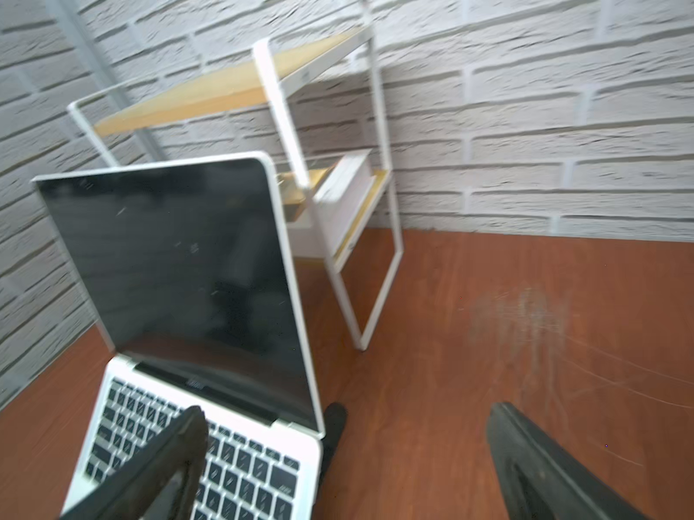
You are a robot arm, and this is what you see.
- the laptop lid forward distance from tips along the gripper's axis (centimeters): 14
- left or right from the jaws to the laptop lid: left
